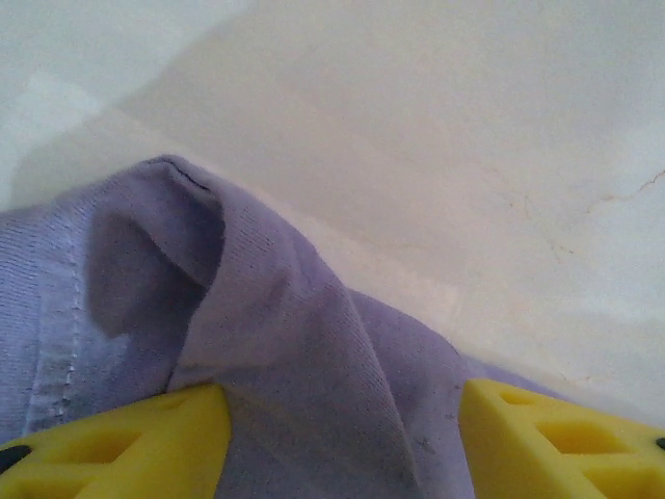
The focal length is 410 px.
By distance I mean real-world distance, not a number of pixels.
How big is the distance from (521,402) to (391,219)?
58 mm

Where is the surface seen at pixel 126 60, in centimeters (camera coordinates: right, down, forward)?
(-4.4, -4.0, 8.7)

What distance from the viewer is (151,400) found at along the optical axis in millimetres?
80

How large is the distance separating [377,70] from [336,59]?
0.013m

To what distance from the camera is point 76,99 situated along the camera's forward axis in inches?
3.26

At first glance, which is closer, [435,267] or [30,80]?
[30,80]

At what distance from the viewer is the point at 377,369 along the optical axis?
0.291 ft

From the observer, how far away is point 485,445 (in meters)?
0.079

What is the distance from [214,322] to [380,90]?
0.256 ft

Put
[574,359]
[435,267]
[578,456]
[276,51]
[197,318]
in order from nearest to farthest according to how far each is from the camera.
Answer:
1. [578,456]
2. [197,318]
3. [276,51]
4. [435,267]
5. [574,359]

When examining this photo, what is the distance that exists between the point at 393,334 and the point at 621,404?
12.7 cm

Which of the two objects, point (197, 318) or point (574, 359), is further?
point (574, 359)

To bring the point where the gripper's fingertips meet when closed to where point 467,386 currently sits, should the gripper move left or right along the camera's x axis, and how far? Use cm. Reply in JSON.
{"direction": "right", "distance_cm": 2.8}

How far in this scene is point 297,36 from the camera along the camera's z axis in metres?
0.104

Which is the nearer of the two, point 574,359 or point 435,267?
point 435,267

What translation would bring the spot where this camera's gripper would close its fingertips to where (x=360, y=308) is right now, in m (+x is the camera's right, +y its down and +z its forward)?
(0.005, -0.019, 0.013)

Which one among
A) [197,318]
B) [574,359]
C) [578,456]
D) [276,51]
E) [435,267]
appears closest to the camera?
[578,456]

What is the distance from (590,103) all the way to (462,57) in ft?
0.219

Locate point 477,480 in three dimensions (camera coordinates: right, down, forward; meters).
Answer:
(0.030, 0.048, 0.084)

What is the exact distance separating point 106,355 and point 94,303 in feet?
0.036

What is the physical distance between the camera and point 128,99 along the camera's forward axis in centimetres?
8.7

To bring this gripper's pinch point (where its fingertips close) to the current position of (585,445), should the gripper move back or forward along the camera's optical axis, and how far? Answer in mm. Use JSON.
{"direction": "back", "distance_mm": 22}

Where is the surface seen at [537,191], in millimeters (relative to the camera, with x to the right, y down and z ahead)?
(73, -20, 145)

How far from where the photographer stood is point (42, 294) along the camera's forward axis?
7.7 cm

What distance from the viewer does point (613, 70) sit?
0.166m

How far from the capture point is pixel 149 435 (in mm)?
68

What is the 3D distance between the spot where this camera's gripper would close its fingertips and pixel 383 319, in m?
0.025
